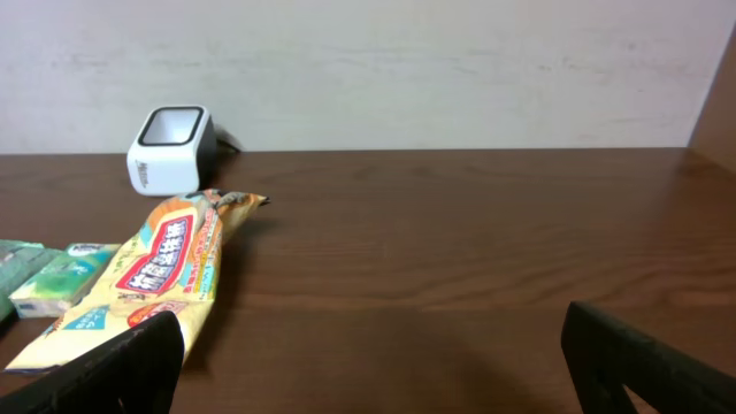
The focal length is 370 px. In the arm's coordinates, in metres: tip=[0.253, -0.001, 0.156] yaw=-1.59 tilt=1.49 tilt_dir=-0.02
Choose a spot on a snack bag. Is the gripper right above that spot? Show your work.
Snack bag: pixel (156, 280)
Going straight down, the gripper lands: below the image
Gap right in the image ≈ -0.171 m
Gap up in the image ≈ 0.167 m
Image right, in the arm's axes = (cos(yaw), sin(yaw)) = (cos(-1.59), sin(-1.59)) = (-0.019, -1.000)
Image up, in the arm's axes = (-sin(yaw), cos(yaw)) = (1.000, -0.019)
Move = gap right * image right + gap up * image up = -0.171 * (-0.019, -1.000) + 0.167 * (1.000, -0.019) = (0.170, 0.168) m
Goal = tip + move = (0.253, -0.001) + (0.170, 0.168) = (0.423, 0.167) m
Length of the move = sqrt(0.170^2 + 0.168^2) = 0.239 m
Lined up (within 0.02 m)? 0.239 >= 0.02, so no
